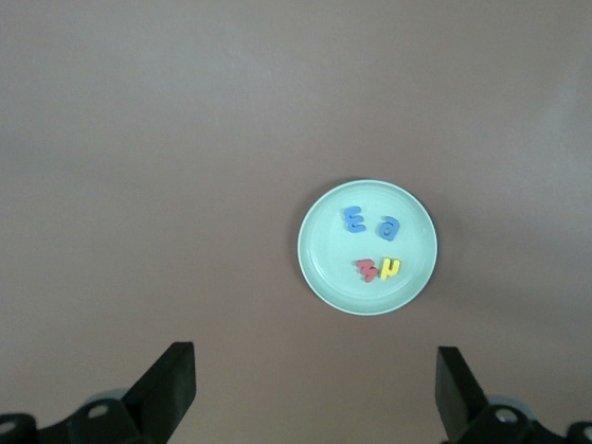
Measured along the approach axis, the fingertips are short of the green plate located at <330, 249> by 447mm.
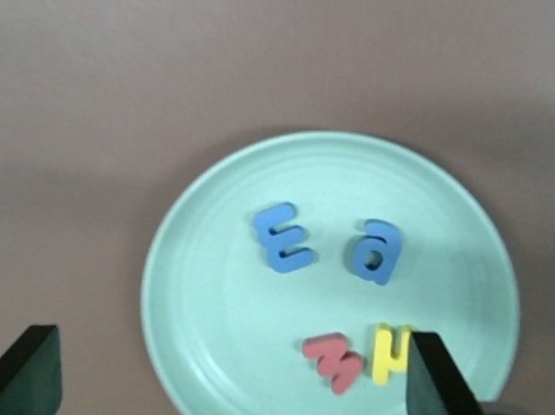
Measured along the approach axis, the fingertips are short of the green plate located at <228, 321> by 177mm.
